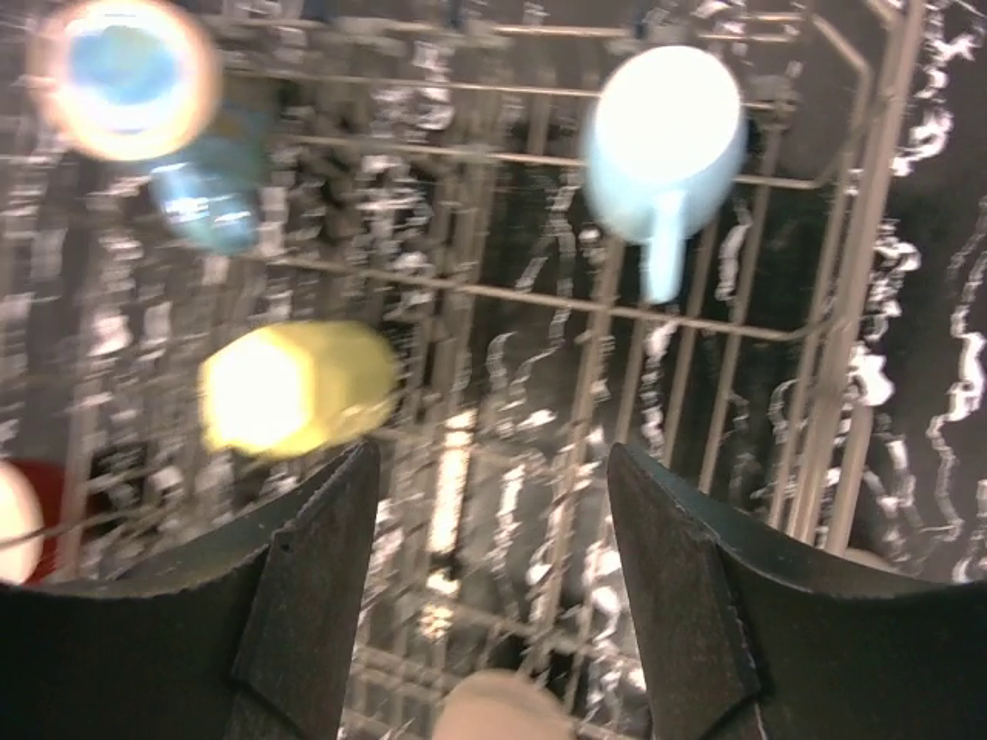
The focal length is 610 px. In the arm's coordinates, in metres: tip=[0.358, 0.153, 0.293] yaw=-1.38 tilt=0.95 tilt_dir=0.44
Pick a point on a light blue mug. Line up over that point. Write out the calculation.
Light blue mug: at (666, 127)
Where the gripper would land: (628, 418)
Offset right in the picture ≈ 0.037 m
Offset up in the picture ≈ 0.131 m
Picture right, in the arm's axes = (cos(yaw), sin(yaw)) = (cos(-1.38), sin(-1.38)) = (0.190, -0.982)
Picture up, in the arm's axes = (-sin(yaw), cos(yaw)) = (0.982, 0.190)
Move = offset right × picture right + offset up × picture up = 0.037 × (0.190, -0.982) + 0.131 × (0.982, 0.190) = (0.136, -0.011) m
New position = tip + move = (0.358, 0.153) + (0.136, -0.011) = (0.494, 0.142) m
Distance to move = √(0.136² + (-0.011)²) = 0.136 m
Lined up before moving (within 0.02 m)? 0.136 ≥ 0.02, so no
